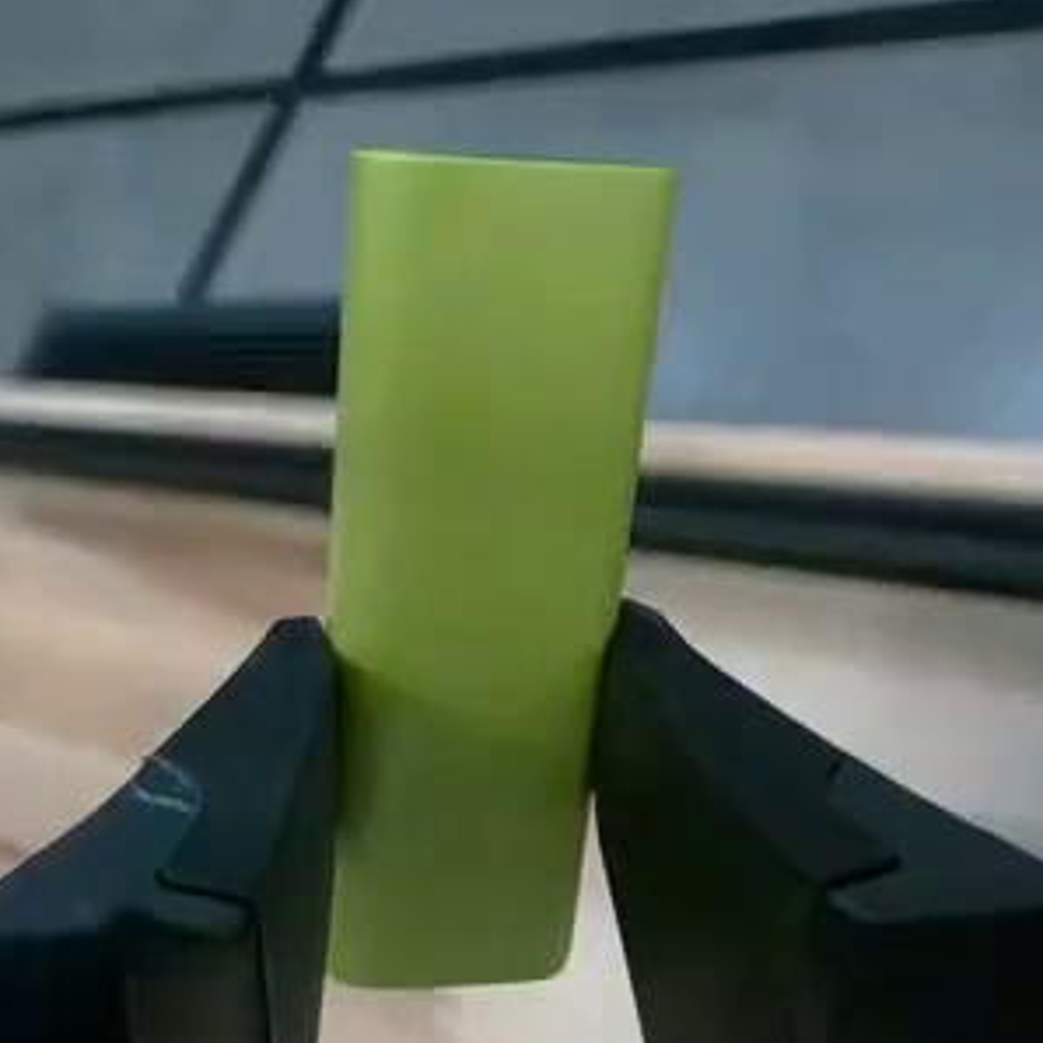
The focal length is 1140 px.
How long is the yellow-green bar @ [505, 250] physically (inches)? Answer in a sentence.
Tip to tip, the yellow-green bar @ [505, 250] measures about 2.8 in.
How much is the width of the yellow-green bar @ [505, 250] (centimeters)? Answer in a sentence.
Side to side, the width of the yellow-green bar @ [505, 250] is about 2.4 cm.
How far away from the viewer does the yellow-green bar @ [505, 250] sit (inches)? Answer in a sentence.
The range from the camera to the yellow-green bar @ [505, 250] is 3.4 in.
